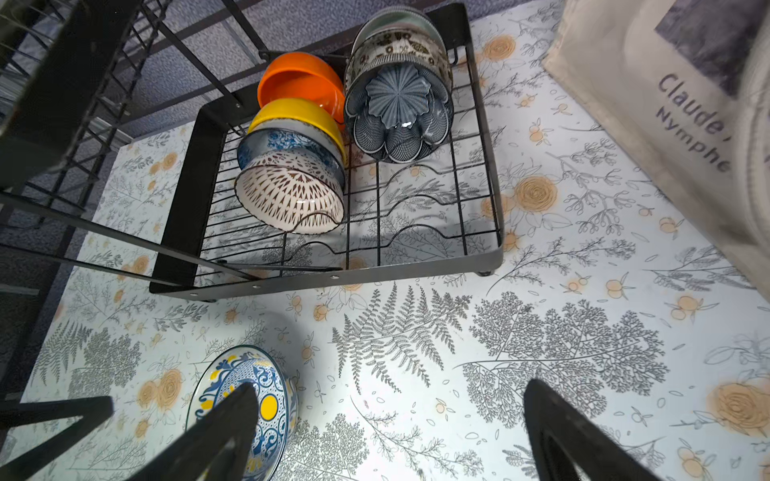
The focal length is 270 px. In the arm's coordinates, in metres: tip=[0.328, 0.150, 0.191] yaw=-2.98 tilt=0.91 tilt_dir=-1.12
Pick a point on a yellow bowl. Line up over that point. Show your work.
Yellow bowl: at (298, 109)
Where the gripper would land: (455, 375)
Offset right in the image: about -0.130 m
Offset up in the image: about 0.240 m
Image right, in the arm's axes = (cos(yaw), sin(yaw)) = (cos(-2.98), sin(-2.98)) = (-0.987, -0.161)
Image up, in the arm's axes = (-sin(yaw), cos(yaw)) = (0.161, -0.987)
Move = offset right * image right + offset up * image up = -0.130 * (-0.987, -0.161) + 0.240 * (0.161, -0.987) = (0.167, -0.216) m
Target = tip + move = (0.328, 0.150) + (0.167, -0.216) = (0.495, -0.066) m
Length of the move = sqrt(0.167^2 + (-0.216)^2) = 0.273 m
Already lined up (within 0.02 m)? 0.273 >= 0.02, so no
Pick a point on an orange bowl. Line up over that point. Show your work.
Orange bowl: at (298, 75)
Where the gripper would land: (455, 375)
Offset right in the image: about -0.147 m
Offset up in the image: about 0.305 m
Image right, in the arm's axes = (cos(yaw), sin(yaw)) = (cos(-2.98), sin(-2.98)) = (-0.987, -0.161)
Image up, in the arm's axes = (-sin(yaw), cos(yaw)) = (0.161, -0.987)
Move = offset right * image right + offset up * image up = -0.147 * (-0.987, -0.161) + 0.305 * (0.161, -0.987) = (0.194, -0.277) m
Target = tip + move = (0.328, 0.150) + (0.194, -0.277) = (0.522, -0.127) m
Length of the move = sqrt(0.194^2 + (-0.277)^2) = 0.338 m
Already lined up (within 0.02 m)? 0.338 >= 0.02, so no
